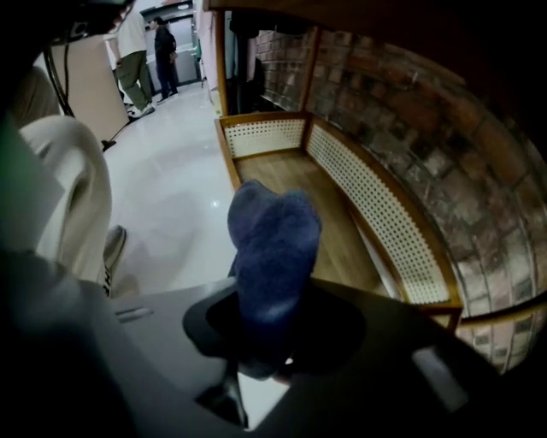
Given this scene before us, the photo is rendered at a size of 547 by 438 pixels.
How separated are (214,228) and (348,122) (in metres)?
0.496

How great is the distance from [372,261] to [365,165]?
24.0cm

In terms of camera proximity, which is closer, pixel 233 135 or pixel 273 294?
pixel 273 294

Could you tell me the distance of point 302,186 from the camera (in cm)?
37.0

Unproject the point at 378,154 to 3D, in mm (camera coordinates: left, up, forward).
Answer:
(-274, 161, 268)

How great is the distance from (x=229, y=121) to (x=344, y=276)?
18.91 inches

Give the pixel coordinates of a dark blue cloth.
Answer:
[272, 249]

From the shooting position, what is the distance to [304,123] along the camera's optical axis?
37.1cm

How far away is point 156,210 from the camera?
336 mm

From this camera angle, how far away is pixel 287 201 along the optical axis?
0.090 meters

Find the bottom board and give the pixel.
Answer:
(291,184)

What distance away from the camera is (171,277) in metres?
0.248

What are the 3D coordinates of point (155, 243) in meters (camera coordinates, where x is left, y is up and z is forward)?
(0.338, -0.080, 0.284)

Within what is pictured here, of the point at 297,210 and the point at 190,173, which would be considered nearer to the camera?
the point at 297,210

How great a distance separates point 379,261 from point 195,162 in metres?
0.726

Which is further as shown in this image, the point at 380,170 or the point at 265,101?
the point at 265,101

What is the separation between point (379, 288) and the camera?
0.797ft

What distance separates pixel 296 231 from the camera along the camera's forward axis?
0.080m

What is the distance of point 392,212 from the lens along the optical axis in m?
0.226
